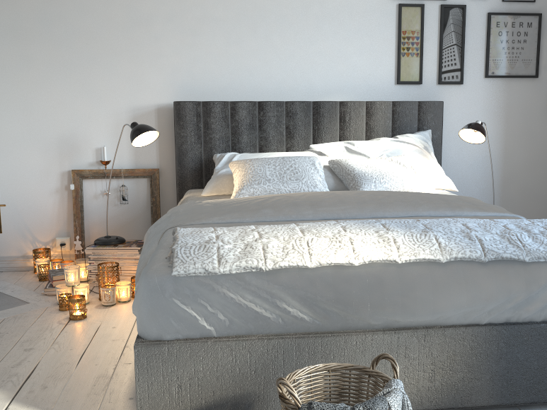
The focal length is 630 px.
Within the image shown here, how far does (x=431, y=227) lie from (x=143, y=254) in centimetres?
126

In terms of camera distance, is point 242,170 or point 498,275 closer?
point 498,275

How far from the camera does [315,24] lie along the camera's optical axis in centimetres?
394

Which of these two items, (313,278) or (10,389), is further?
(10,389)

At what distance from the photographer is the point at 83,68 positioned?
3.88 metres

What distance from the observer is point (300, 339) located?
1.94 meters

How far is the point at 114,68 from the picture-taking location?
3.90m

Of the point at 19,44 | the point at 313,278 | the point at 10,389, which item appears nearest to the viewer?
the point at 313,278

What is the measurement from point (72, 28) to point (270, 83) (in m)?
1.23

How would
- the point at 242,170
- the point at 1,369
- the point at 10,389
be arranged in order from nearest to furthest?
1. the point at 10,389
2. the point at 1,369
3. the point at 242,170

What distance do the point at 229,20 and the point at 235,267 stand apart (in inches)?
94.5

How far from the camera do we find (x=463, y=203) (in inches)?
110

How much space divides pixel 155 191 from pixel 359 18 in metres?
1.70

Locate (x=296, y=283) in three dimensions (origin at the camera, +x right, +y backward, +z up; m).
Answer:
(0.07, -1.92, -0.24)

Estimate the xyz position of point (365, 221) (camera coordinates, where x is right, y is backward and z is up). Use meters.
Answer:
(0.33, -2.22, -0.06)

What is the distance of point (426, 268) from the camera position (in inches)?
77.3

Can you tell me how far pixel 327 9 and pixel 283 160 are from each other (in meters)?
1.20

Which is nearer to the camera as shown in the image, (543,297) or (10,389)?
(543,297)

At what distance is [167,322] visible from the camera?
1908mm

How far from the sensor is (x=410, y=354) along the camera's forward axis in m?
1.98

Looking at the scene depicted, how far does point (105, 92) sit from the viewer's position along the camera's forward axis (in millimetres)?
3917

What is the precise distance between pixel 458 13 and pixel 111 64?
7.27ft

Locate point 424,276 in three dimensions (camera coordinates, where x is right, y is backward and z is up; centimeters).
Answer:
(47, -195, -22)
